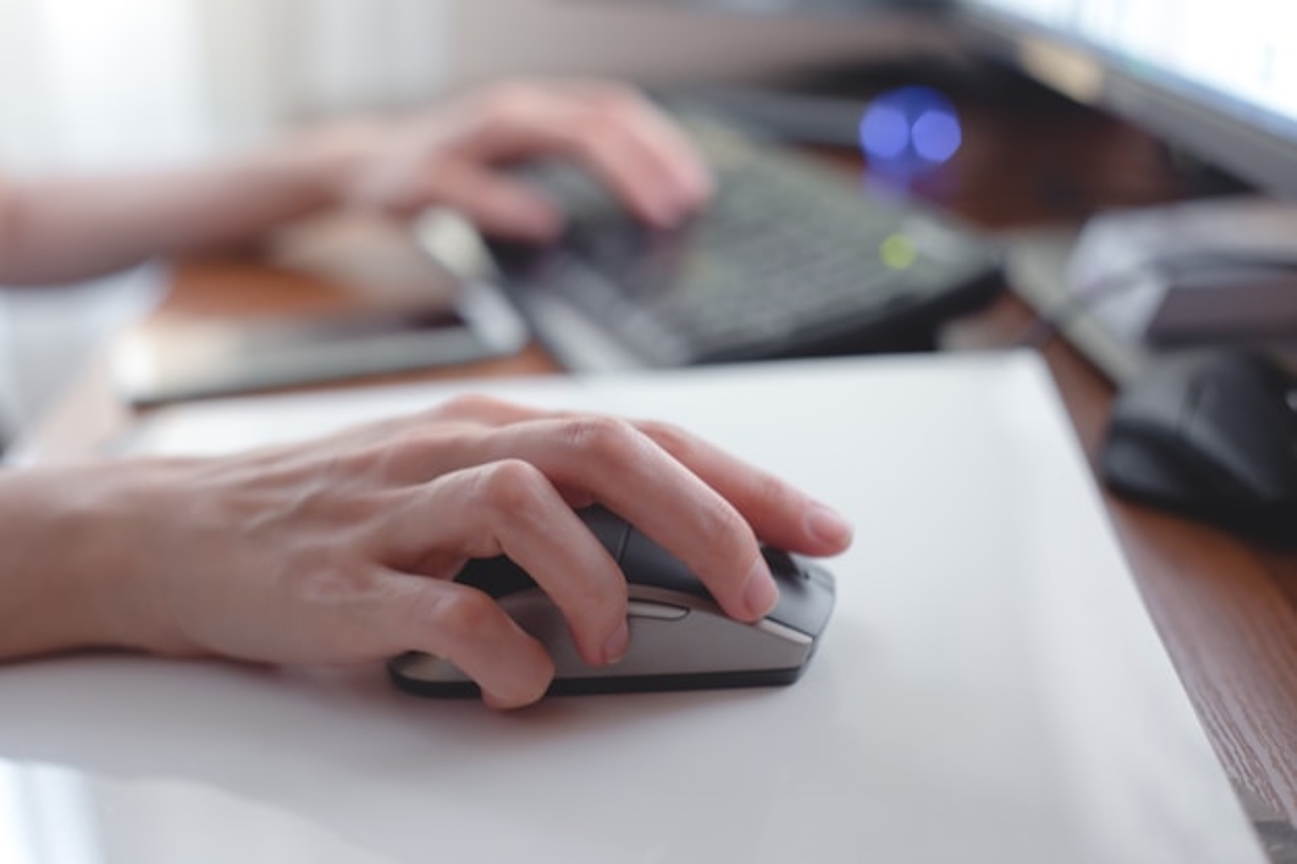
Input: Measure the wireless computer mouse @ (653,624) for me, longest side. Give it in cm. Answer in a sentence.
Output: I'd put the wireless computer mouse @ (653,624) at 11.7 centimeters.
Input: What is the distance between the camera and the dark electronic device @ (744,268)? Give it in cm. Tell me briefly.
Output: Estimated at 76.4 centimeters.
